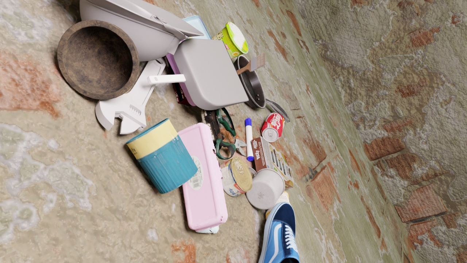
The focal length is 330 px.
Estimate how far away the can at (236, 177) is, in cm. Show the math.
Endpoints: (236, 157), (236, 196)
Actual size ≈ 9.2 cm
Size in pixels = 196 - 157 = 39 px
Distance from the camera = focal length × actual size / size in pixels = 330 × 9.2 / 39 = 77.8 cm
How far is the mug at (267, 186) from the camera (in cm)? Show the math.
Endpoints: (276, 172), (254, 206)
Actual size ≈ 10.3 cm
Size in pixels = √((276 - 254)² + (206 - 172)²) = 40 px
Distance from the camera = focal length × actual size / size in pixels = 330 × 10.3 / 40 = 85.0 cm
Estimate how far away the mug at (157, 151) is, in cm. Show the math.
Endpoints: (146, 129), (180, 185)
Actual size ≈ 11.6 cm
Size in pixels = √((180 - 146)² + (185 - 129)²) = 66 px
Distance from the camera = focal length × actual size / size in pixels = 330 × 11.6 / 66 = 58.0 cm
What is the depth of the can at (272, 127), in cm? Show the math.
Endpoints: (277, 112), (268, 142)
Actual size ≈ 9.8 cm
Size in pixels = √((277 - 268)² + (142 - 112)²) = 31 px
Distance from the camera = focal length × actual size / size in pixels = 330 × 9.8 / 31 = 104.3 cm
